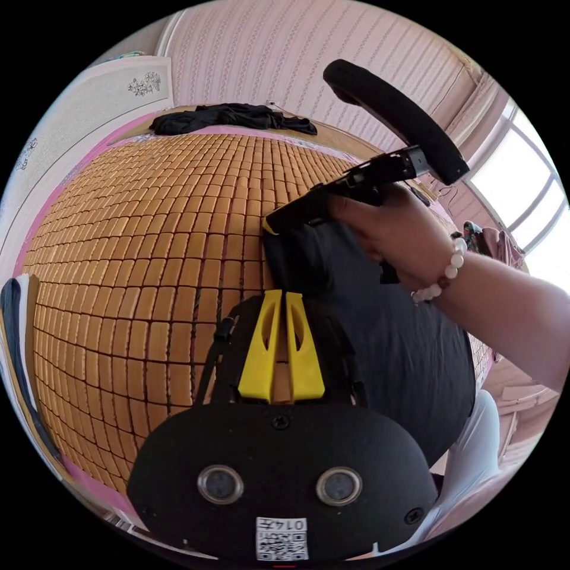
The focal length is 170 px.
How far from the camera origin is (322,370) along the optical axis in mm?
68

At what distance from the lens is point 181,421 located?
41 millimetres

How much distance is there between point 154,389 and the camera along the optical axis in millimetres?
124

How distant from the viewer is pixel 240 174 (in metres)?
0.312

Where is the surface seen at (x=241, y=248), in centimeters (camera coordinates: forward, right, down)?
(22.7, -6.5, -5.9)

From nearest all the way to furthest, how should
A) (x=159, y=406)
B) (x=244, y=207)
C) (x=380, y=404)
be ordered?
(x=159, y=406) < (x=380, y=404) < (x=244, y=207)

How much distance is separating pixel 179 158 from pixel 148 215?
0.237 m

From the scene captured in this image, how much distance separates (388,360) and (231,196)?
38.3 centimetres

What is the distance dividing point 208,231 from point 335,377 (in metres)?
0.246

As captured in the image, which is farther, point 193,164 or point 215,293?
point 193,164

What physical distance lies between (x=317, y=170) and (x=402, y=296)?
430 mm

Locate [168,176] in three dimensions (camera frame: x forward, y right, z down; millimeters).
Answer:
(261, -263, -253)

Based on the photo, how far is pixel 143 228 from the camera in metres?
0.196

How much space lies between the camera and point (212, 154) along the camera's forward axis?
33.3cm

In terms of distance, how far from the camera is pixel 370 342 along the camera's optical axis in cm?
22.0

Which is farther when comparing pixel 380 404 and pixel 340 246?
pixel 340 246

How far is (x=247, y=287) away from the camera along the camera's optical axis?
0.669ft

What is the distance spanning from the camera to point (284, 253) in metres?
0.235

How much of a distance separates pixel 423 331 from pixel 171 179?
61.2 centimetres

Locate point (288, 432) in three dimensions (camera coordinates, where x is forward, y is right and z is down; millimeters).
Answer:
(42, 0, 45)

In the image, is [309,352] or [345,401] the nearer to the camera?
[345,401]

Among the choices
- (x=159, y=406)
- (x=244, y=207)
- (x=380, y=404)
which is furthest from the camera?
(x=244, y=207)

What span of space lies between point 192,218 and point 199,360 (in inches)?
8.25
